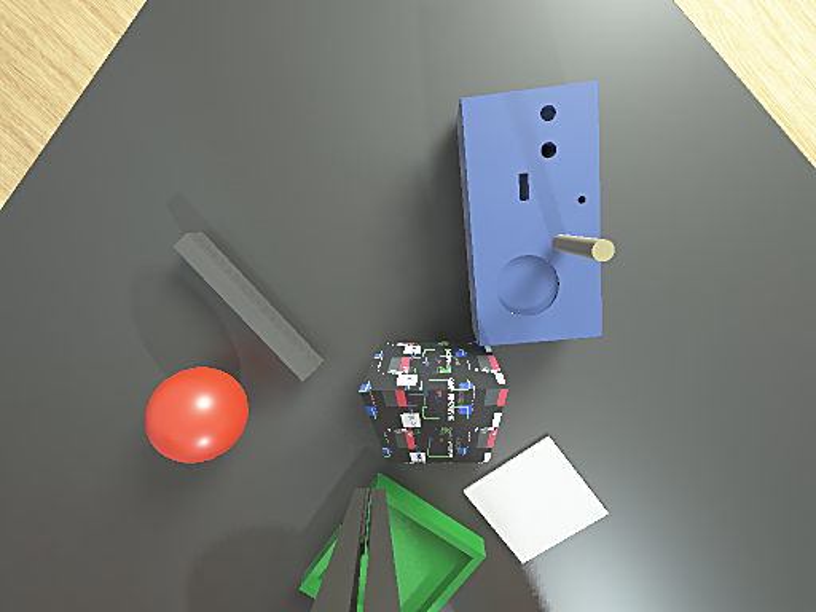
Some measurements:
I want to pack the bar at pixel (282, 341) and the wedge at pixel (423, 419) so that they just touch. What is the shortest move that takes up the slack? 46 mm
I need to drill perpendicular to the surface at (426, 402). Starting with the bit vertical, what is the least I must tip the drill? 42 deg
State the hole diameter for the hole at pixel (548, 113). 9 mm
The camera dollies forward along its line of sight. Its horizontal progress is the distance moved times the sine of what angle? 12 deg
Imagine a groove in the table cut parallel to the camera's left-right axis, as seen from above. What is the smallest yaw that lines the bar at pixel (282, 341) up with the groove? 48 deg
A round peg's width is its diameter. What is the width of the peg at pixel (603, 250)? 10 mm
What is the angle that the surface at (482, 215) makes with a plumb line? 90 deg
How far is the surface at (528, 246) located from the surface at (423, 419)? 127 mm
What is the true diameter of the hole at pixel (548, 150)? 9 mm
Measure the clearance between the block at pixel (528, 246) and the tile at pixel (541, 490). 93 mm
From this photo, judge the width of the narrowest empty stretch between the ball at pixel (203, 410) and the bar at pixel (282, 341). 38 mm
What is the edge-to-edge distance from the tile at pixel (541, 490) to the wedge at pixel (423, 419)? 9 mm
